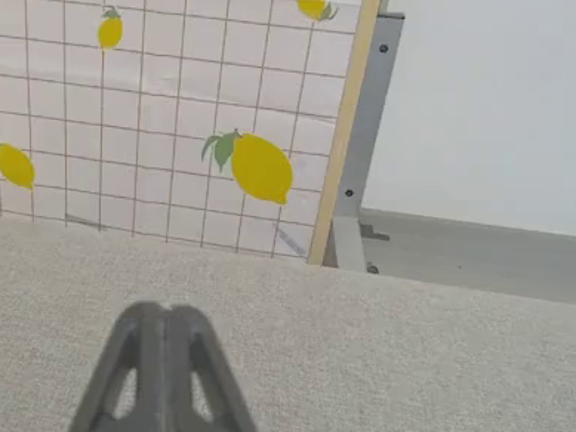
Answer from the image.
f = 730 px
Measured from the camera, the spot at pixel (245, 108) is 92 centimetres away.
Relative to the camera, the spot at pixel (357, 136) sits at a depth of 111 centimetres.
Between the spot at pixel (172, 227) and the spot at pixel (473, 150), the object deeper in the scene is the spot at pixel (473, 150).
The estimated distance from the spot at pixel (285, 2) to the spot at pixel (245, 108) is 13 centimetres.
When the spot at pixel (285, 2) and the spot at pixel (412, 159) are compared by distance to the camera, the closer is the spot at pixel (285, 2).
